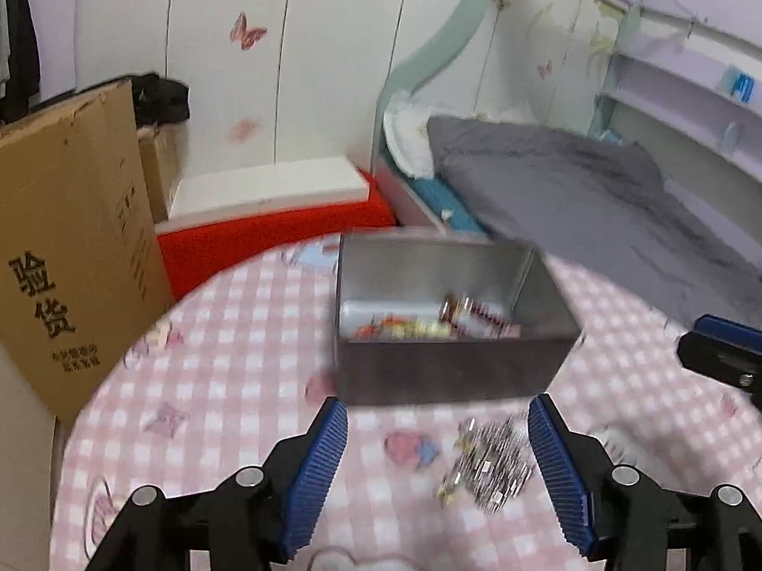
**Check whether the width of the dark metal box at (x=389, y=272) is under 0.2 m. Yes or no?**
yes

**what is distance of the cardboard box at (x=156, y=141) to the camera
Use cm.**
71 cm

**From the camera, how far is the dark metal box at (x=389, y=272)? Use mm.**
270 mm

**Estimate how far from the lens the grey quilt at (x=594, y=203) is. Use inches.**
41 in

